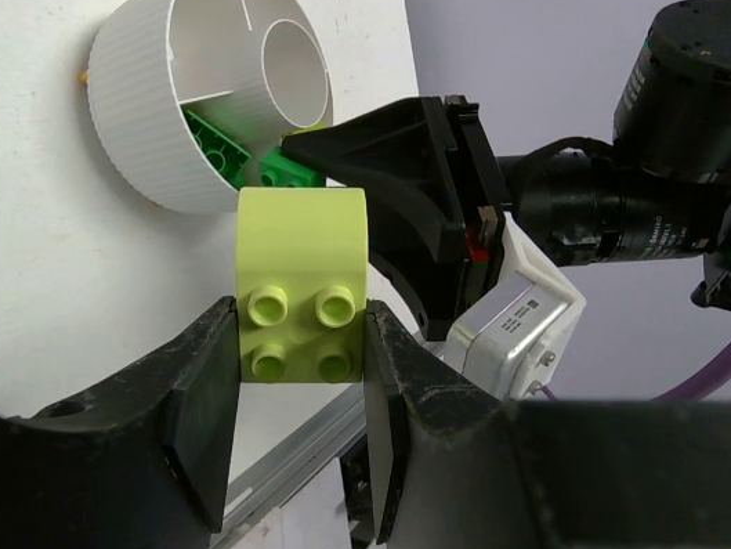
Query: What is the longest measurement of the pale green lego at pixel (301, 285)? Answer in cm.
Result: 4.9
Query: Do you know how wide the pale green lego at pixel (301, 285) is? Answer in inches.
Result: 1.2
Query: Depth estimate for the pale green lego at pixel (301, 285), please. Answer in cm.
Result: 13.1
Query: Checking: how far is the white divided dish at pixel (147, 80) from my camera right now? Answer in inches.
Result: 10.9
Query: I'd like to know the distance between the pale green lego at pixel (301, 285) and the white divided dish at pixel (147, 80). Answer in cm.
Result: 19.4
